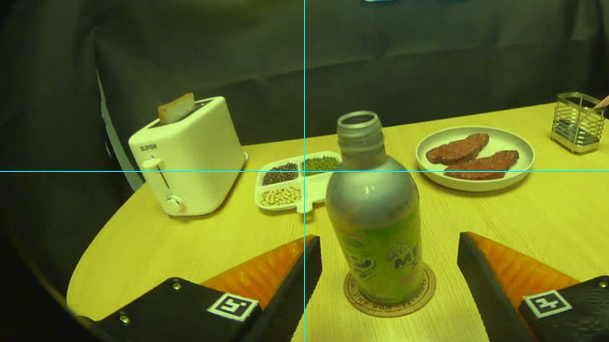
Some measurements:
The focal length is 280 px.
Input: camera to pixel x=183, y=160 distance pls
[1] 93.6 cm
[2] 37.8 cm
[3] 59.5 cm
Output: 2
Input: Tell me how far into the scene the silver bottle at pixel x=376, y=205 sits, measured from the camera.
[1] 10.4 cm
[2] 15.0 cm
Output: 2
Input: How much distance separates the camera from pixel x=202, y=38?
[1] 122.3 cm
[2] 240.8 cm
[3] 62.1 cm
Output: 3
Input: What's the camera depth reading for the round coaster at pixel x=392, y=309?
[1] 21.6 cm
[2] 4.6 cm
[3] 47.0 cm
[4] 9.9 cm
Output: 1
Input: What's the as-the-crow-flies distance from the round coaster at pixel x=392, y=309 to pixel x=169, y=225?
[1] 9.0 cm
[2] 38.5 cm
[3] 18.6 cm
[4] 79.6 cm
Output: 2
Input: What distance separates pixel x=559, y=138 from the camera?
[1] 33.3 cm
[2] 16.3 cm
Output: 1
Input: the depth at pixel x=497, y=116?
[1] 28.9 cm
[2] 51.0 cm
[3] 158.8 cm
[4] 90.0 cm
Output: 2
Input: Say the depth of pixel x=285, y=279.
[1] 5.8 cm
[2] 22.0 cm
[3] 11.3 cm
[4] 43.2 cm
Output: 3
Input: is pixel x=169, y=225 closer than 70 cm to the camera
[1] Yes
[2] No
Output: 1
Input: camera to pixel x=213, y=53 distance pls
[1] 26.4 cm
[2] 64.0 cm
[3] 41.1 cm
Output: 2
